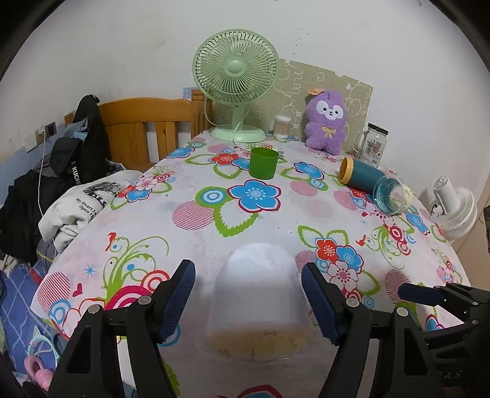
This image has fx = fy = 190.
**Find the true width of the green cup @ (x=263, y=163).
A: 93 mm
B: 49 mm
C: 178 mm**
B

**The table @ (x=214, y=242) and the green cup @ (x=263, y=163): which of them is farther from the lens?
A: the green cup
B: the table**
A

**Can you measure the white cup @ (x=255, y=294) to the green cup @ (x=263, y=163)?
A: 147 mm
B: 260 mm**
B

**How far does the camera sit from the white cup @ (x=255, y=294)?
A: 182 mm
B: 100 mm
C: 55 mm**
B

